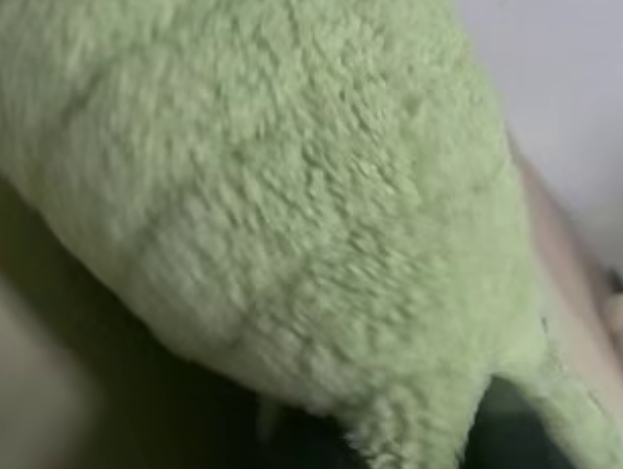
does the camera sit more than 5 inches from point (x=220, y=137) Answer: no
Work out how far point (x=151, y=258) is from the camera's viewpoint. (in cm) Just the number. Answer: 7.5
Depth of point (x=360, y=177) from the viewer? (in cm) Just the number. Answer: 7.2
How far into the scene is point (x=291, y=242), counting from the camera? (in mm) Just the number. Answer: 70
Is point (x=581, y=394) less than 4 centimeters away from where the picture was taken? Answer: no
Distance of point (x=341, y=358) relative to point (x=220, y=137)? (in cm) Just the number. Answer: 2.2
